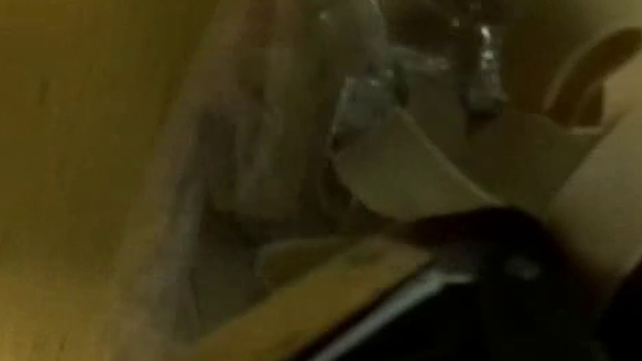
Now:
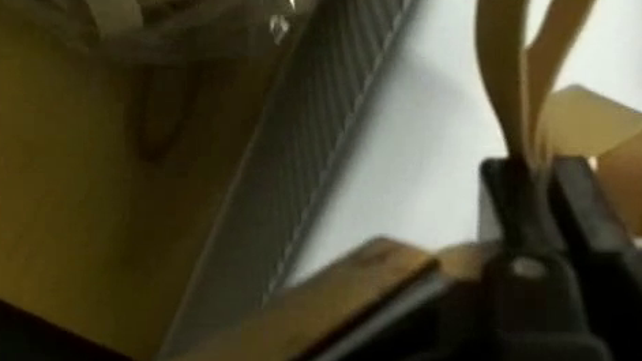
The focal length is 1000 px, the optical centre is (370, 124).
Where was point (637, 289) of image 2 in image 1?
on the gripper
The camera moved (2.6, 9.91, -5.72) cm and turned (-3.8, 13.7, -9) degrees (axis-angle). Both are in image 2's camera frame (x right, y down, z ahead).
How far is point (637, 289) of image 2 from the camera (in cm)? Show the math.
Match in image 1: it moves with the camera, so can't triangulate
Depth by eye ≈ 12.3 cm
